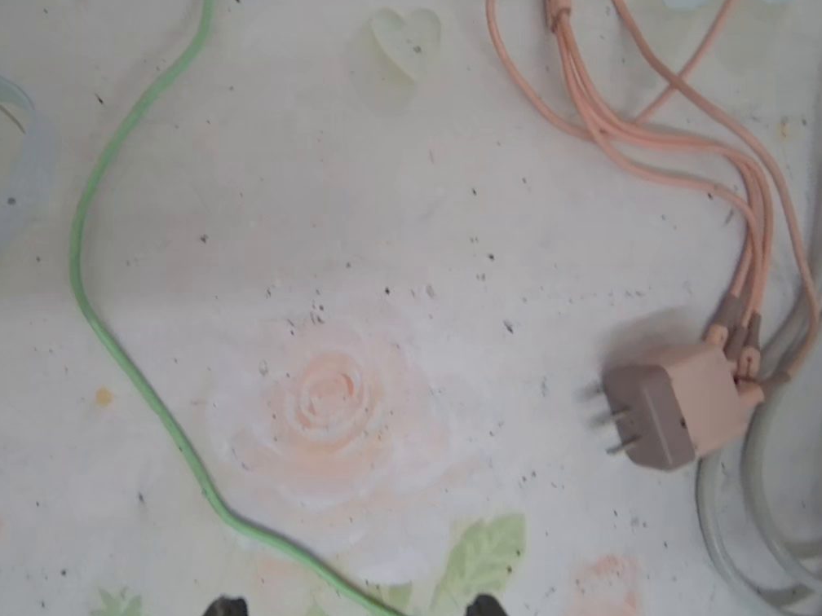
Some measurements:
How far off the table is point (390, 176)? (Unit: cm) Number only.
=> 0.0
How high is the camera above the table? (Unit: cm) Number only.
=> 22.9
